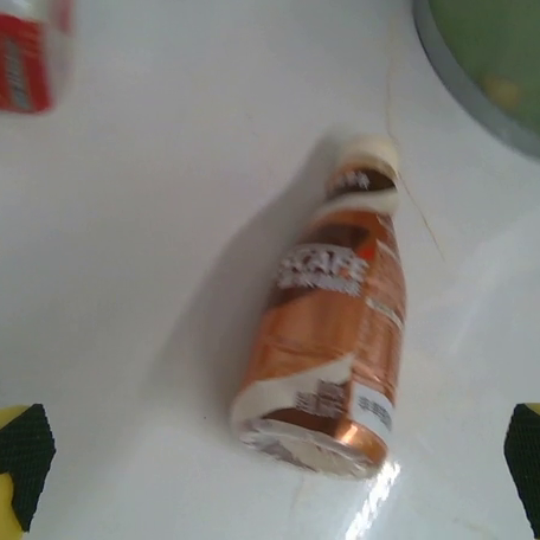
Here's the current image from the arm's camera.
**Question:** Align with the brown coffee bottle at (x=333, y=328): left or right?
**Answer:** right

**Question:** How far left or right of the fingertips is the bin at (x=528, y=68)?
**Answer:** 160 mm to the right

**Question:** Going 30 mm along the direction the fingers point: short of the brown coffee bottle at (x=333, y=328) still?
**Answer:** yes

